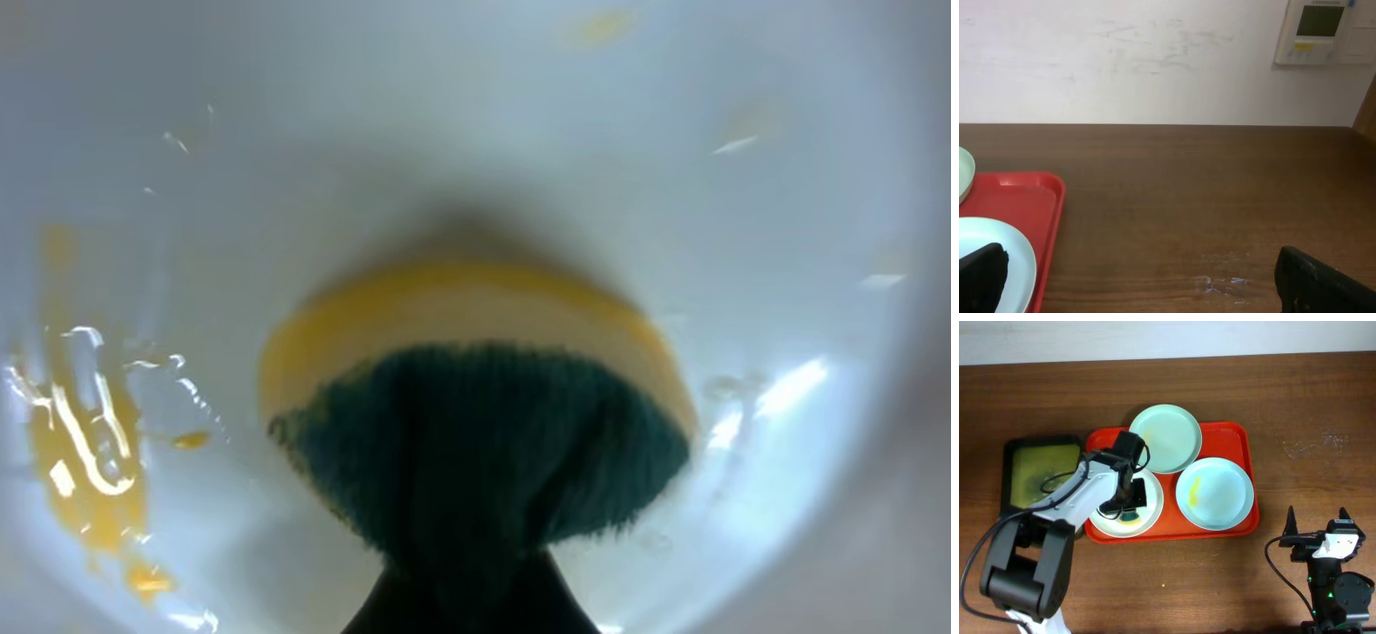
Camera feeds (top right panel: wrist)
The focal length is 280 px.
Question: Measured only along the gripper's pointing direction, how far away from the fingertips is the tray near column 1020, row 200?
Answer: 25 centimeters

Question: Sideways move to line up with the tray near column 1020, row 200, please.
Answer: 16 centimeters to the left

